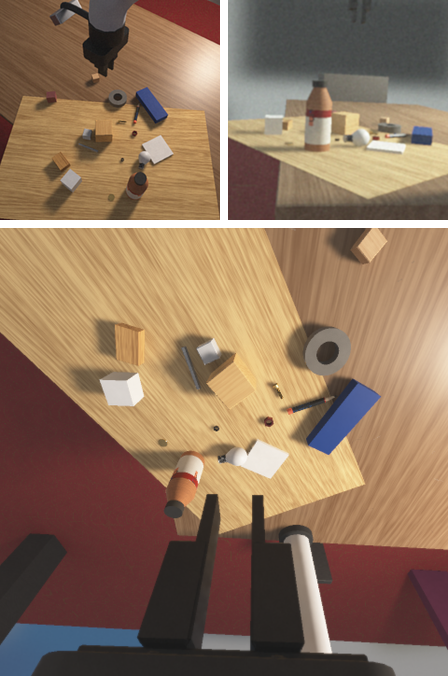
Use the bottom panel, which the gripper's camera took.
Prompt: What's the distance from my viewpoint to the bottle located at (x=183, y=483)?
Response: About 39.8 centimetres

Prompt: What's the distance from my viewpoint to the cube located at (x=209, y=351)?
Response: About 33.4 centimetres

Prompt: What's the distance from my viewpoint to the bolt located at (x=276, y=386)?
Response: About 36.6 centimetres

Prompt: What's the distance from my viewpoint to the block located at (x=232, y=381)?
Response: About 32.7 centimetres

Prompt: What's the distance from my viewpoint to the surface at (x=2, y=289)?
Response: About 35.2 centimetres

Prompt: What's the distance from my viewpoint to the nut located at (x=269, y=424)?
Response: About 41.2 centimetres

